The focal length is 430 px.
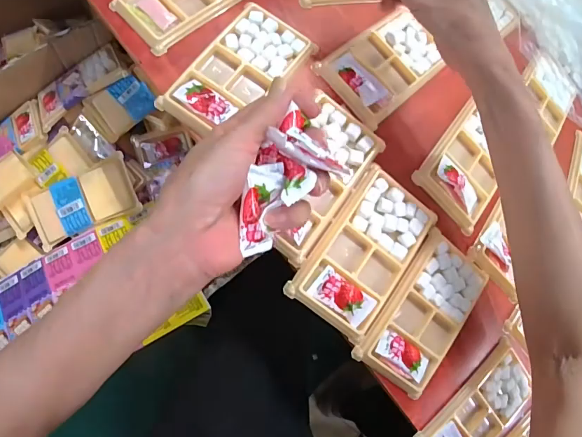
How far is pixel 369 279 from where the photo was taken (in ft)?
1.217

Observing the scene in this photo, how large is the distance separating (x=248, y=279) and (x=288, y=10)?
0.307 metres

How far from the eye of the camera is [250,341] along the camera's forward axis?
0.497 metres

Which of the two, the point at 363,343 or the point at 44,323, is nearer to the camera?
the point at 44,323

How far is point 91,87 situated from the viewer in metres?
0.485

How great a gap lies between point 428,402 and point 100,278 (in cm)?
30.6

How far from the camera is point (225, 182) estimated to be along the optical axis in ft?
0.786

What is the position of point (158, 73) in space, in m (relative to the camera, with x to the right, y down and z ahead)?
(-0.114, -0.128, 0.348)

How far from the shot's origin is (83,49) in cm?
51.4

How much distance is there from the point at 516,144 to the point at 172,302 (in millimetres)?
253

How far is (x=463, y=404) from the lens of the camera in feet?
1.171

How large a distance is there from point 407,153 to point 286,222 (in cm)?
17.5

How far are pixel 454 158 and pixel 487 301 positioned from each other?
0.144 m

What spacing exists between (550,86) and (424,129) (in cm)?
20.2

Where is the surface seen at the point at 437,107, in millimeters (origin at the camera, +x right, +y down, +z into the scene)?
(145, -110, 398)

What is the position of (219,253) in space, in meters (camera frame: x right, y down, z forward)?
(-0.041, 0.020, 0.244)

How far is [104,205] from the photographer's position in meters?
0.495

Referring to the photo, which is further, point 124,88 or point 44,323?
point 124,88

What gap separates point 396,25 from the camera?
0.396 m

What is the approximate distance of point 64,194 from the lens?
0.477 meters

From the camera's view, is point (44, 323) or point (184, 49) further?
point (184, 49)

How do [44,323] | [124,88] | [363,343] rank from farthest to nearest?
[124,88]
[363,343]
[44,323]

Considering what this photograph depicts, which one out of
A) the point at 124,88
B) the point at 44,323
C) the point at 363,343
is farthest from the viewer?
the point at 124,88
